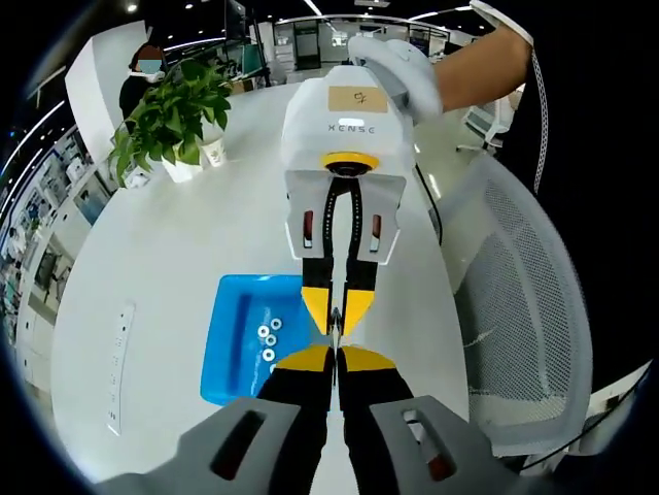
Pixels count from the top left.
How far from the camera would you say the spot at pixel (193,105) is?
35.1 centimeters from the camera.

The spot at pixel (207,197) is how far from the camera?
Approximately 45.1 centimeters.

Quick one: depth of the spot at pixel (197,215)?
It's about 41.6 centimeters away.

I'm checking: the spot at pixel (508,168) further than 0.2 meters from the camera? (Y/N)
Y.

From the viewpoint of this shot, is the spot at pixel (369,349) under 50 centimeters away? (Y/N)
Y.

